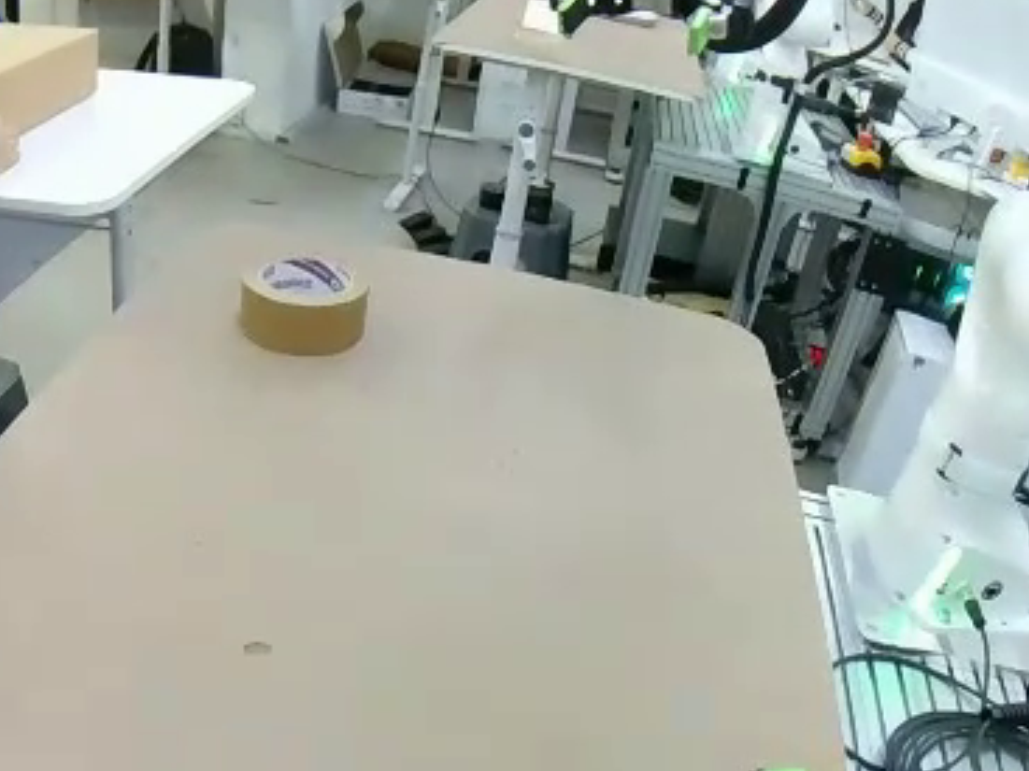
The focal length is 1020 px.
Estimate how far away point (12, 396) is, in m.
1.62
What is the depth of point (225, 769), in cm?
50.9
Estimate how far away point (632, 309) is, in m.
0.99
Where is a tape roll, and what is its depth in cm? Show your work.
Position in the image: (304, 304)
Endpoints: (239, 305), (365, 305)
Span in the image = 365 - 239 = 126 px
Physical span: about 10.7 cm
Distance from the camera = focal length * physical span / span in the image = 1020 * 10.7 / 126 = 86.6 cm
